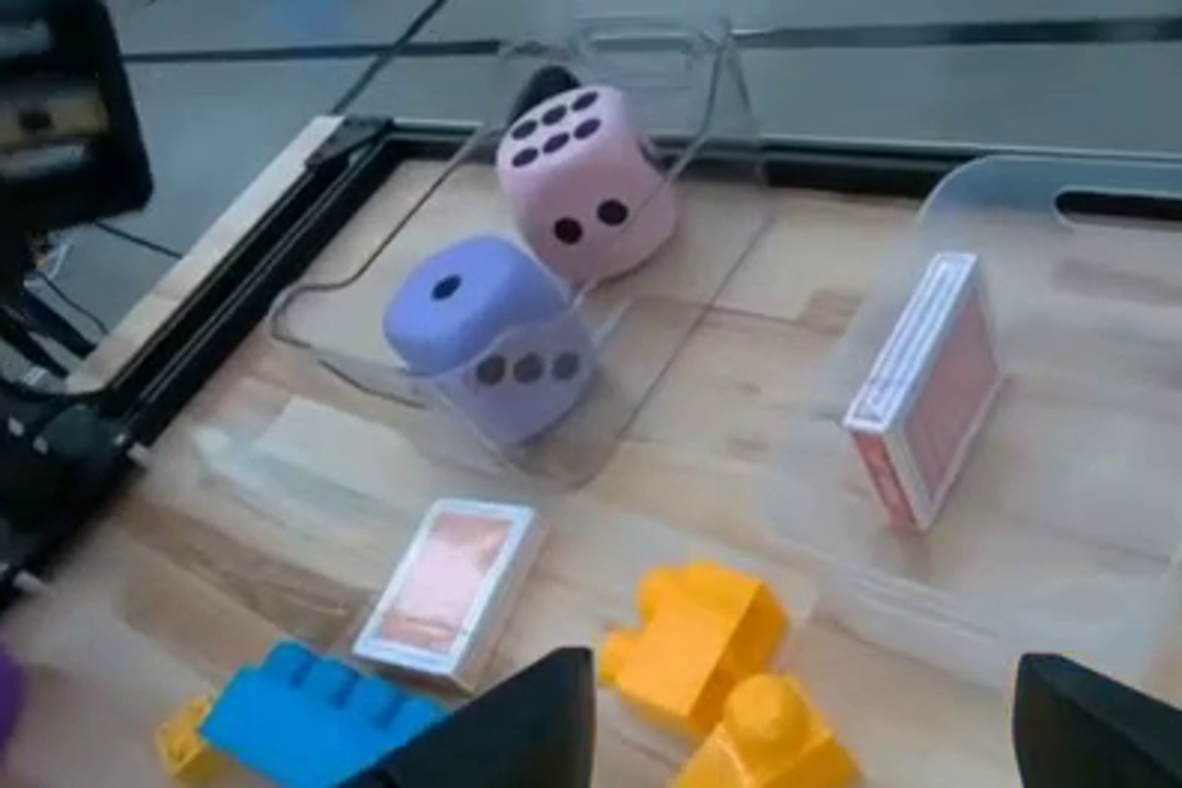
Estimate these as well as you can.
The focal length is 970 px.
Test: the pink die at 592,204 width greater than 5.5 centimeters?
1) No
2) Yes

2

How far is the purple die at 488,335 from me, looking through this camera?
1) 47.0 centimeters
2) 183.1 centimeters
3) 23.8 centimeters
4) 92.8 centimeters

1

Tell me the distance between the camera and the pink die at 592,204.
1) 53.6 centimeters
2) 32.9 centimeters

1

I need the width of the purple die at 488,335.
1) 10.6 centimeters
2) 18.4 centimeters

1

